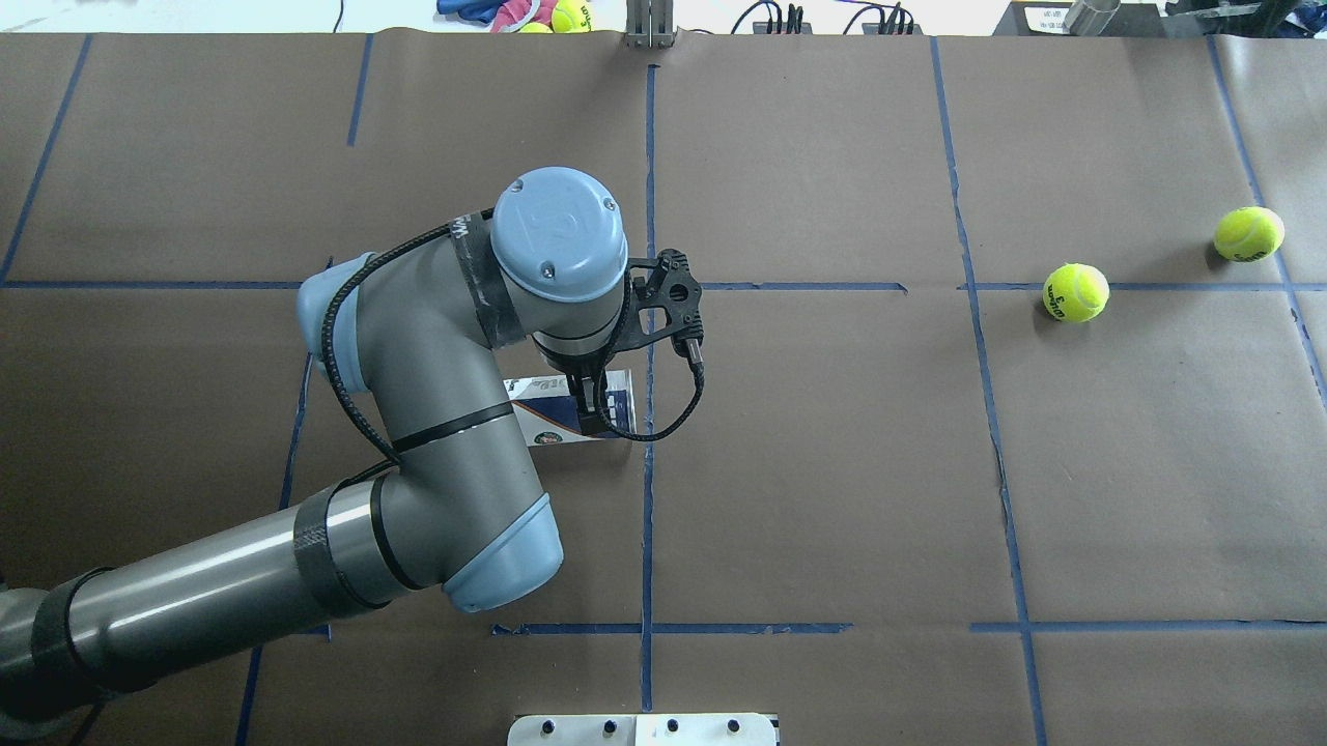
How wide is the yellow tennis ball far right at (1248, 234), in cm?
6.6
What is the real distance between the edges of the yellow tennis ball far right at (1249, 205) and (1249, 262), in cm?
6.8
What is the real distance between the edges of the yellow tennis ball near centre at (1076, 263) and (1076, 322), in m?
0.069
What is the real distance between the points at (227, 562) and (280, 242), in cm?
61.1
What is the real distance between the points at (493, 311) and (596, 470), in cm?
41.8
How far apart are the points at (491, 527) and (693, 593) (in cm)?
40.0
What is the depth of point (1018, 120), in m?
0.986
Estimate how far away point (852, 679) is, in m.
0.740
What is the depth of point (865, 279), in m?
0.901
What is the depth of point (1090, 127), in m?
0.987
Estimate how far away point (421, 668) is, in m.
0.738
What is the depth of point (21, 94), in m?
0.985
